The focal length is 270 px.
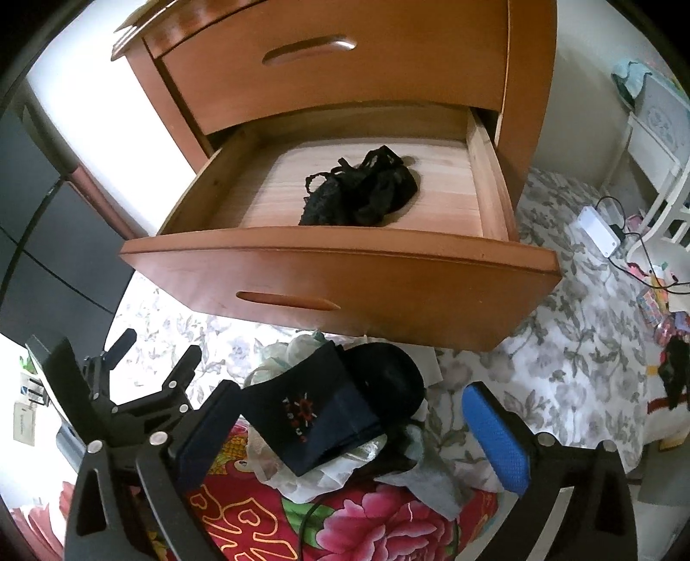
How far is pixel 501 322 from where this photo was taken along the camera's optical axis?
174mm

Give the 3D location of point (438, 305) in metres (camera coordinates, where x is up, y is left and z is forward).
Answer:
(-0.001, -0.060, 0.172)

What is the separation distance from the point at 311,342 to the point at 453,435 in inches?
9.61

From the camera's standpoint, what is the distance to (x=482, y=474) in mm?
274

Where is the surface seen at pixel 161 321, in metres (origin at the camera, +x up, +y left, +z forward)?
(-0.039, 0.429, 0.488)

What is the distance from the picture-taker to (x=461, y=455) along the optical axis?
0.295 metres

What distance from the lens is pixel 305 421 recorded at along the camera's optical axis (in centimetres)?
19.6

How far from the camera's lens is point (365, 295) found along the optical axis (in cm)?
18.3

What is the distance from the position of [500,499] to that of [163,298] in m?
0.762

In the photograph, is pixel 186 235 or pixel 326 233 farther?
pixel 186 235

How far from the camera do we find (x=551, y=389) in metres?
0.301

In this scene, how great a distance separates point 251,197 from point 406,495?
40.2 cm

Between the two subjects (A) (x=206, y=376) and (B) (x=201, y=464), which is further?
(A) (x=206, y=376)

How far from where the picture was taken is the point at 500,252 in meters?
0.121

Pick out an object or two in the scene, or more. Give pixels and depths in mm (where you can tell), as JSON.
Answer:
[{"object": "red floral cloth", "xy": [345, 518], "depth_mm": 176}, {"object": "grey-flowered blanket", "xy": [561, 345], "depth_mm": 324}, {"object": "wooden nightstand", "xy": [531, 86]}, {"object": "dark navy garment", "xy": [319, 414], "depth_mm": 196}, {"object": "black lace garment", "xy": [362, 190]}]

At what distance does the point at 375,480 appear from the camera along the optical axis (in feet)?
0.666

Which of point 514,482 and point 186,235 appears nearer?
point 514,482

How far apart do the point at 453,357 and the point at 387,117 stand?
0.369 meters
